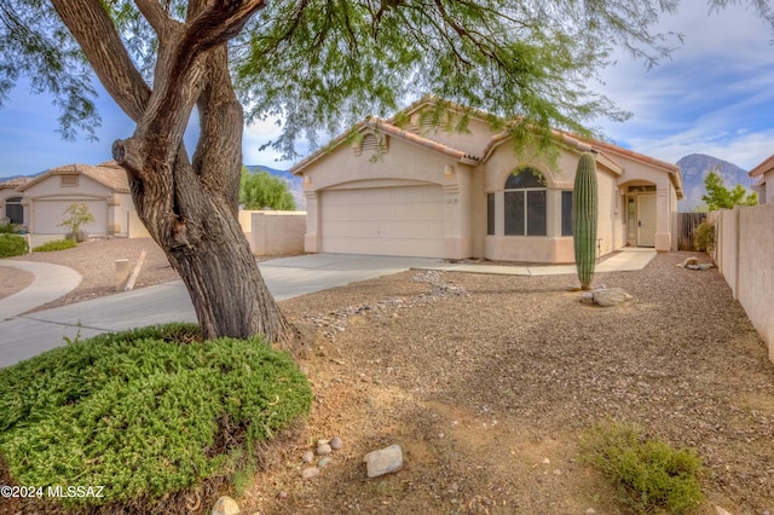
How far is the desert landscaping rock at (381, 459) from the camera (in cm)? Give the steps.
Endpoints: (365, 466), (403, 455)
True size ≈ 28.7 cm
Size in pixels = √((403 − 365)² + (466 − 455)²) = 40 px
Focal length ≈ 470 px
Distance = focal length × true size ÷ size in pixels = 470 × 28.7 ÷ 40 = 337.2 cm
